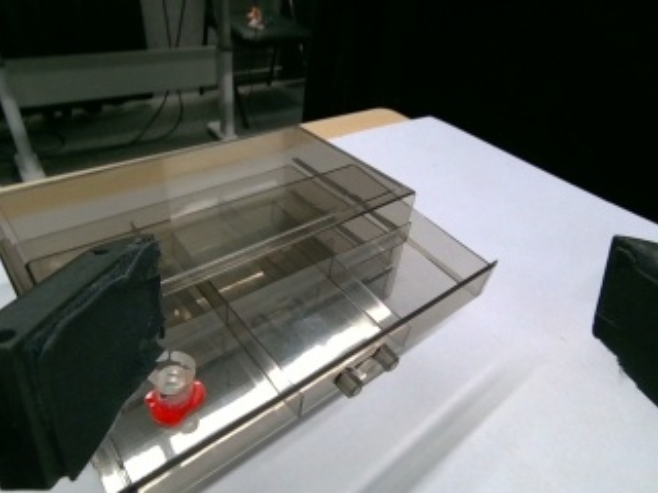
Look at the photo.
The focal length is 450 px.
* **the spot at (264,105) distance from lens:** 2480 mm
* **the spot at (422,444) distance to camera:** 273 mm
* **measured distance the spot at (496,469) to the spot at (422,444):** 46 mm
* **depth reading for the spot at (496,469):** 265 mm
